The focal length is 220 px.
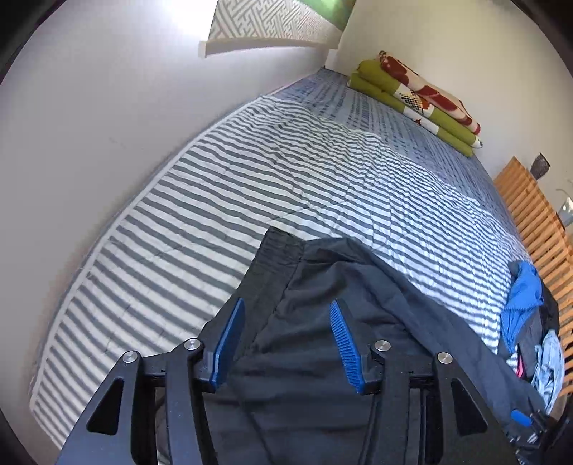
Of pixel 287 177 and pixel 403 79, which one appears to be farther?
pixel 403 79

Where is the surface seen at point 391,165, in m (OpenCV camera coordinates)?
(0.270, -0.202, 0.509)

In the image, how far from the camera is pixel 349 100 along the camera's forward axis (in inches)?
32.11

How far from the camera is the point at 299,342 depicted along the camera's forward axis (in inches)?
8.16

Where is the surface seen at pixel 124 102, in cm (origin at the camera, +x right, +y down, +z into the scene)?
(-22.2, -19.1, 19.1)

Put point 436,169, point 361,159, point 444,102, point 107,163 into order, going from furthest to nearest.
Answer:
point 444,102, point 436,169, point 361,159, point 107,163

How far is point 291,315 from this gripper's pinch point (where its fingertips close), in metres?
0.105

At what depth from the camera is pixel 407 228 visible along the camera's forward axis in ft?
1.273

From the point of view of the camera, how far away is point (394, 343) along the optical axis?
23.6cm

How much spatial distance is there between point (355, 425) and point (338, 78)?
1559 millimetres

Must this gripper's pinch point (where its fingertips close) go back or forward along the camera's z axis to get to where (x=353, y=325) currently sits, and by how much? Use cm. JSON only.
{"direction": "back", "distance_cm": 4.4}

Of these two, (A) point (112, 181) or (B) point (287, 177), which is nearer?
(A) point (112, 181)

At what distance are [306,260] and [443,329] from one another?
22.6 centimetres

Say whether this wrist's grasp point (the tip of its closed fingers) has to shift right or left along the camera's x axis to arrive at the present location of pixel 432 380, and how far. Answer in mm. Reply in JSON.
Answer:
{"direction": "right", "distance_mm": 53}

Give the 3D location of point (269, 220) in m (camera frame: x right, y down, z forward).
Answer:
(-0.028, -0.033, 0.323)

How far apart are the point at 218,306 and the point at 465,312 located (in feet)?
1.407

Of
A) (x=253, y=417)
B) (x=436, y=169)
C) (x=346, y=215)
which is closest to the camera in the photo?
(x=253, y=417)

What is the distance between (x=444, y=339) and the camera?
23.5 cm

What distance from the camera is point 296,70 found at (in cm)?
76.8

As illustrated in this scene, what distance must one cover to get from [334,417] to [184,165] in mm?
429

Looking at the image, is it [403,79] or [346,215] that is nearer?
[346,215]

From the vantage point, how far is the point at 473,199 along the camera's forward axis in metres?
0.575

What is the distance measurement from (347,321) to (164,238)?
10.59 inches

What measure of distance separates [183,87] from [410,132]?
92.0 cm

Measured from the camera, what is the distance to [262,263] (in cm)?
25.9

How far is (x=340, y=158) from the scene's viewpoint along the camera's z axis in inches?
18.24

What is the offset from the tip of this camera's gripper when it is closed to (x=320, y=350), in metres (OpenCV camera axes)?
(0.033, 0.076, 0.076)
